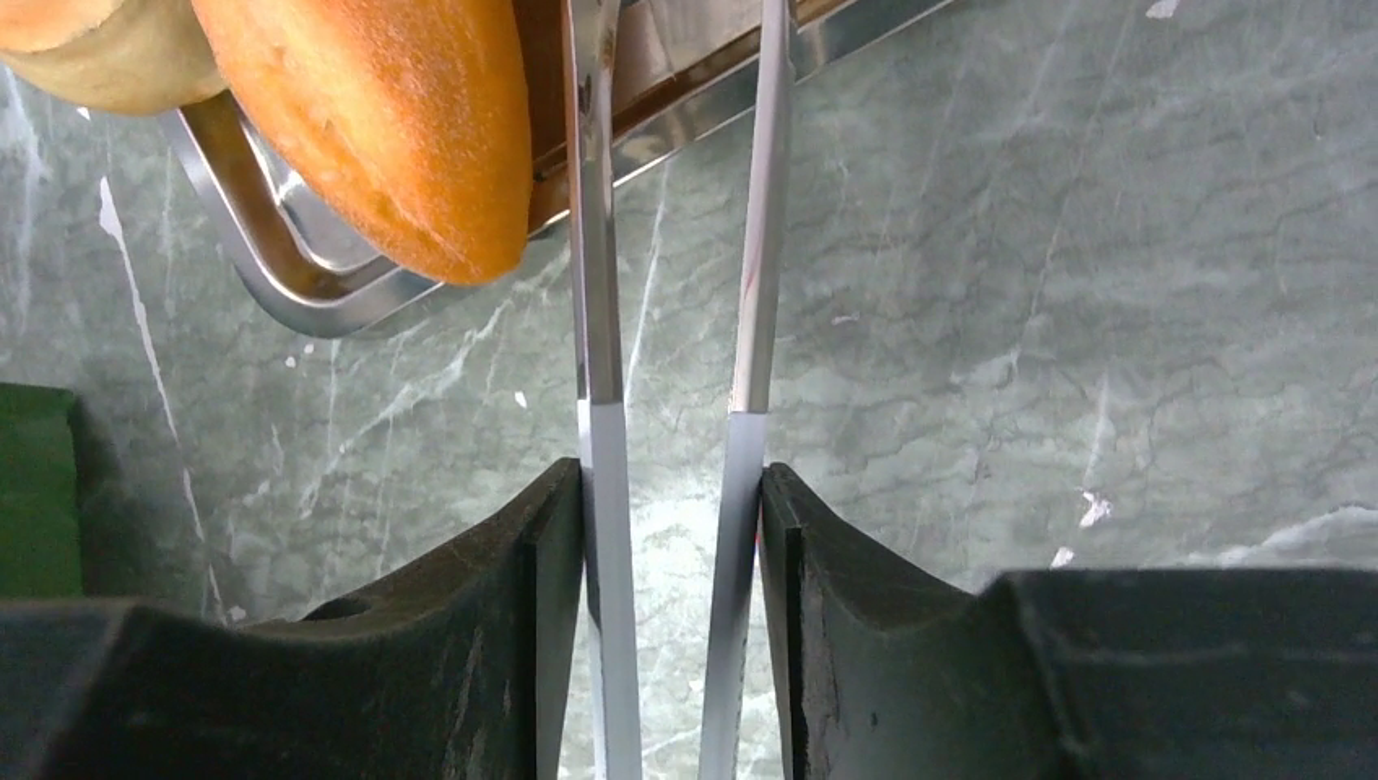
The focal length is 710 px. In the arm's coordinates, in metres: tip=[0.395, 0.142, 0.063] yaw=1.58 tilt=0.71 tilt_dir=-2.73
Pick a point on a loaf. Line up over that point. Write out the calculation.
Loaf: pixel (376, 82)
Where the gripper would land: (744, 411)
Offset right in the image: about -0.060 m
Offset up in the image: about 0.080 m
Image right, in the arm's axes = (cos(yaw), sin(yaw)) = (cos(1.58), sin(1.58)) = (-0.009, 1.000)
Image up, in the arm's axes = (-sin(yaw), cos(yaw)) = (-1.000, -0.009)
Move = offset right * image right + offset up * image up = -0.060 * (-0.009, 1.000) + 0.080 * (-1.000, -0.009) = (-0.079, -0.061) m
Target = tip + move = (0.395, 0.142) + (-0.079, -0.061) = (0.316, 0.081) m
Length of the move = sqrt((-0.079)^2 + (-0.061)^2) = 0.100 m
Already lined up (within 0.02 m)? 0.100 >= 0.02, so no
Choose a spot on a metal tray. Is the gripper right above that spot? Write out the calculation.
Metal tray: pixel (322, 283)
Where the gripper would land: (744, 411)
Offset right in the image: about -0.141 m
Offset up in the image: about 0.032 m
Image right, in the arm's axes = (cos(yaw), sin(yaw)) = (cos(1.58), sin(1.58)) = (-0.009, 1.000)
Image up, in the arm's axes = (-sin(yaw), cos(yaw)) = (-1.000, -0.009)
Move = offset right * image right + offset up * image up = -0.141 * (-0.009, 1.000) + 0.032 * (-1.000, -0.009) = (-0.031, -0.141) m
Target = tip + move = (0.395, 0.142) + (-0.031, -0.141) = (0.364, 0.001) m
Length of the move = sqrt((-0.031)^2 + (-0.141)^2) = 0.144 m
Lined up (within 0.02 m)? 0.144 >= 0.02, so no
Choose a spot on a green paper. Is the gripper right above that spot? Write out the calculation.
Green paper: pixel (41, 537)
Where the gripper would land: (744, 411)
Offset right in the image: about -0.266 m
Offset up in the image: about -0.065 m
Image right, in the arm's axes = (cos(yaw), sin(yaw)) = (cos(1.58), sin(1.58)) = (-0.009, 1.000)
Image up, in the arm's axes = (-sin(yaw), cos(yaw)) = (-1.000, -0.009)
Move = offset right * image right + offset up * image up = -0.266 * (-0.009, 1.000) + (-0.065) * (-1.000, -0.009) = (0.067, -0.265) m
Target = tip + move = (0.395, 0.142) + (0.067, -0.265) = (0.462, -0.123) m
Length of the move = sqrt(0.067^2 + (-0.265)^2) = 0.273 m
Lined up (within 0.02 m)? 0.273 >= 0.02, so no
